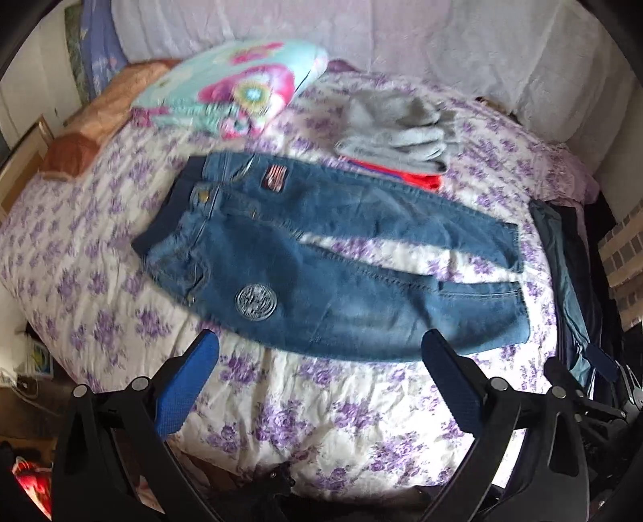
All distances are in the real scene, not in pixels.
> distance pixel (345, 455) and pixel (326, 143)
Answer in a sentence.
The direct distance between pixel (345, 455) and pixel (326, 143) works out to 55.7 cm.
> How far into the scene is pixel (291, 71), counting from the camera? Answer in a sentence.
From the lens, pixel (291, 71) is about 46.0 cm away.
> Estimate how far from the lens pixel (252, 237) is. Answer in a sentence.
The photo places pixel (252, 237) at a depth of 35.0 cm.
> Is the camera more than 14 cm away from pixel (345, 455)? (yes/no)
Yes
